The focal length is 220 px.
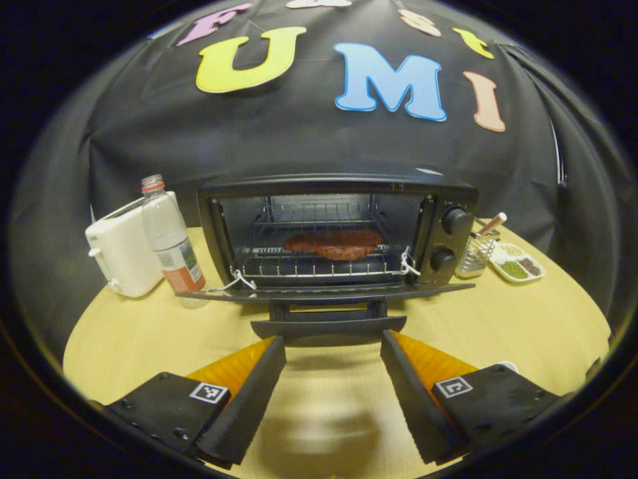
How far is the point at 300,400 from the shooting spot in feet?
0.555

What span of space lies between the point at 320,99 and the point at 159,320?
0.679m

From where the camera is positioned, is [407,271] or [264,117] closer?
[407,271]

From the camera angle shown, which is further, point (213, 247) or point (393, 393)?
point (213, 247)

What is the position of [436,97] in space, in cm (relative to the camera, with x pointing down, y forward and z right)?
(-50.4, 43.9, 35.7)

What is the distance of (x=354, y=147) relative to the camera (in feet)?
1.729

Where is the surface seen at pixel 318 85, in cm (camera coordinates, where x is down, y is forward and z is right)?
(-47.7, 43.5, -0.7)

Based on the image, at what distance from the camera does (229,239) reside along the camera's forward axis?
0.280 m

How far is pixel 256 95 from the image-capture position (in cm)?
43.5

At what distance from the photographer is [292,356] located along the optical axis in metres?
0.230

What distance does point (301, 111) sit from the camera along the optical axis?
47.2cm

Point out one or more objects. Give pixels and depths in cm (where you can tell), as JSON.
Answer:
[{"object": "wooden table", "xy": [531, 326]}, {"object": "bottle", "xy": [170, 239], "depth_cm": 24.8}, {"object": "electric oven", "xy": [335, 233]}, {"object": "wire rack", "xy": [319, 266]}, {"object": "white toaster", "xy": [122, 256]}]

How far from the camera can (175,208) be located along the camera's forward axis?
0.840 feet

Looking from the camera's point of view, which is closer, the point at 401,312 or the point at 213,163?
the point at 401,312

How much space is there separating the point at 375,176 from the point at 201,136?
53.8 centimetres

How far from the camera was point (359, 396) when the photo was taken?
0.170 m

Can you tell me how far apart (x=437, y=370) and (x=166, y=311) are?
41.1 centimetres

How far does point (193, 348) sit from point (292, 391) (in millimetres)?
159
